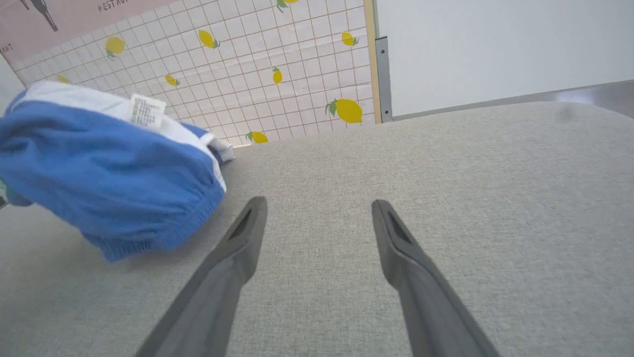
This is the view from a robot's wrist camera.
Report the depth value at the lemon-patterned tiled panel at x=266, y=58. Report lengths in mm. Answer in JSON.
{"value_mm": 801}

Find the depth of the surface at x=393, y=56. Report lengths in mm. Answer in JSON.
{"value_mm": 915}

camera to the garment at x=99, y=170 distance pls
Report lengths in mm. Answer in JSON.
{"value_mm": 185}

